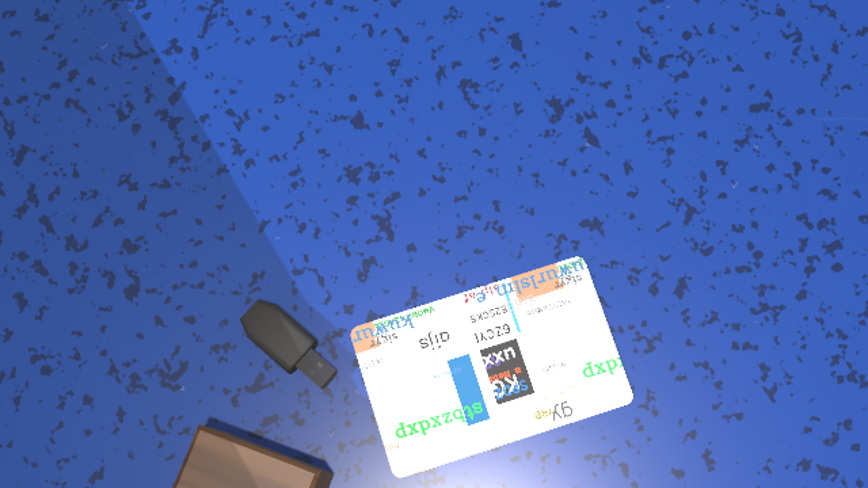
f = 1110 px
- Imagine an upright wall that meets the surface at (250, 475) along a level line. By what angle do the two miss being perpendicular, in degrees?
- about 0°
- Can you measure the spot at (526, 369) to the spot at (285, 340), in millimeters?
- about 83 millimetres
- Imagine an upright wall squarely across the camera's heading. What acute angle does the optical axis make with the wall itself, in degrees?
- about 13°
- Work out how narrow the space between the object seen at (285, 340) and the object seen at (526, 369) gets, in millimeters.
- about 8 millimetres
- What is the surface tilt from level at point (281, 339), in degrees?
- about 0°
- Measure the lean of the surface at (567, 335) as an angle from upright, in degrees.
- about 90°
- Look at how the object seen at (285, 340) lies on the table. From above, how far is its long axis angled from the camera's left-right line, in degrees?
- about 41°
